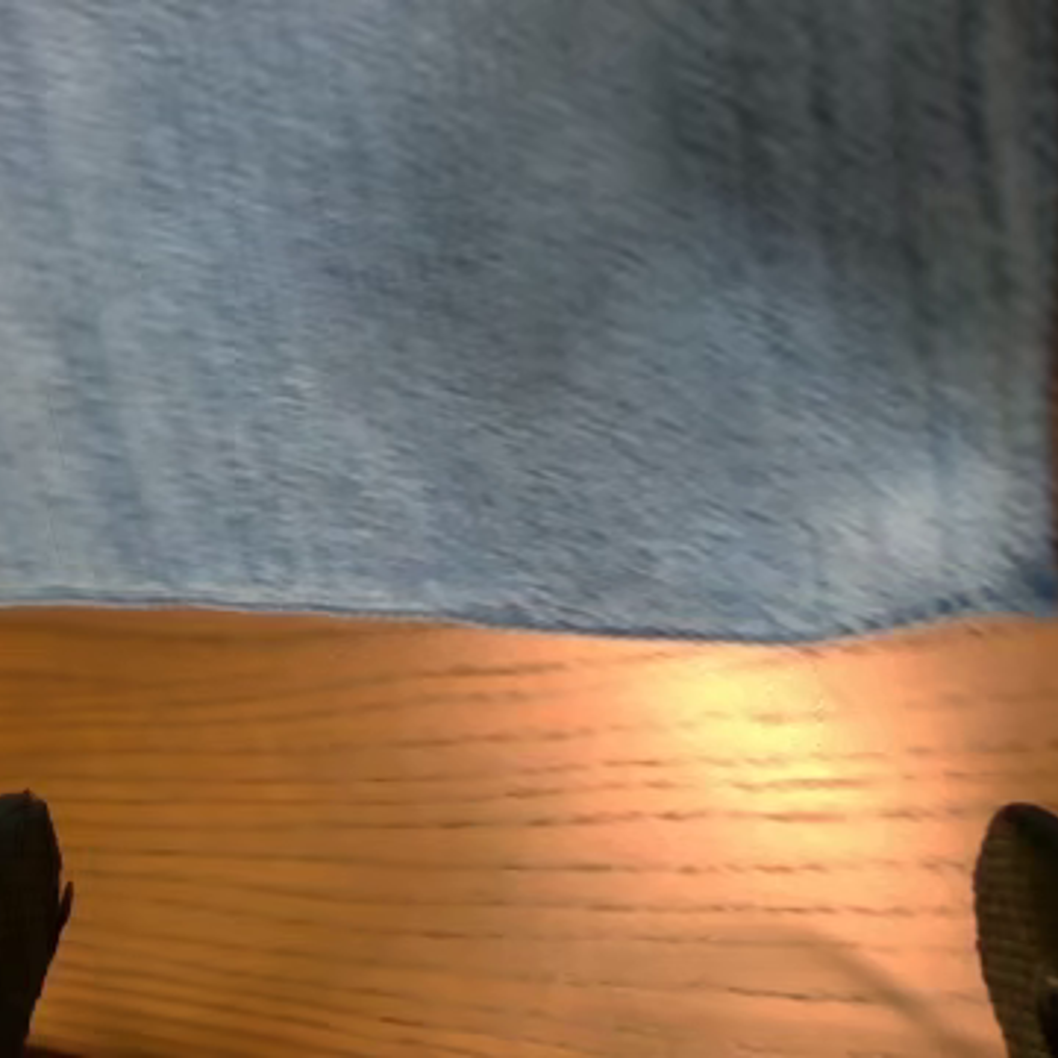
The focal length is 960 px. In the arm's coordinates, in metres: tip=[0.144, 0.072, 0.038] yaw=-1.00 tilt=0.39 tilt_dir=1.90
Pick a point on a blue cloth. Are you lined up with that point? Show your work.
Blue cloth: pixel (468, 310)
Where the gripper would land: (641, 656)
Offset right in the picture ≈ -0.027 m
Offset up in the picture ≈ 0.048 m
Picture right, in the arm's axes = (cos(yaw), sin(yaw)) = (cos(-1.00), sin(-1.00)) = (0.540, -0.841)
Picture up, in the arm's axes = (-sin(yaw), cos(yaw)) = (0.841, 0.540)
Move = offset right × picture right + offset up × picture up = -0.027 × (0.540, -0.841) + 0.048 × (0.841, 0.540) = (0.026, 0.049) m
Goal = tip + move = (0.144, 0.072) + (0.026, 0.049) = (0.170, 0.121) m
Length of the move = √(0.026² + 0.049²) = 0.055 m
Lined up (within 0.02 m)? 0.055 ≥ 0.02, so no
